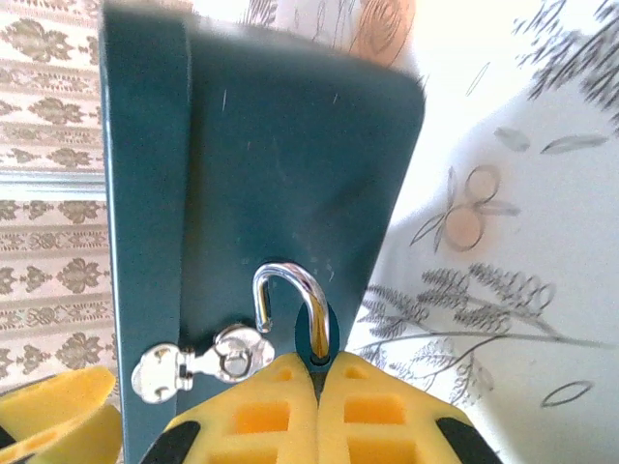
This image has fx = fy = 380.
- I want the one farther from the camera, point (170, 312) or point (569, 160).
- Point (170, 312).
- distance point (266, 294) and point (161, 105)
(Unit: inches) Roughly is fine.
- 2 in.
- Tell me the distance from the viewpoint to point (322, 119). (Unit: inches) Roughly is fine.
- 3 in.
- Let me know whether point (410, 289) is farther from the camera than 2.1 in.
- Yes.
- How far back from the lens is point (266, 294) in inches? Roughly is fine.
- 4 in.
